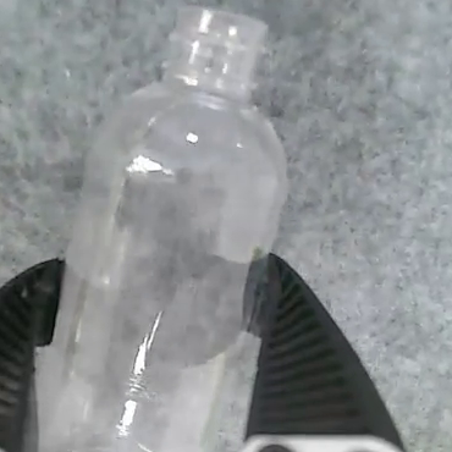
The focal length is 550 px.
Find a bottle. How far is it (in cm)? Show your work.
Location: (186, 188)
Opposite edges: (74, 231), (246, 272)
Size in pixels = sqrt((246 - 74)**2 + (272 - 231)**2) = 177 px
True size ~ 4.3 cm
Distance = focal length * true size / size in pixels = 550 * 4.3 / 177 = 13.4 cm
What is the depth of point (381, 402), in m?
0.086
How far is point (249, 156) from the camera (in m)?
0.131
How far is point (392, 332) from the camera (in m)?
0.163
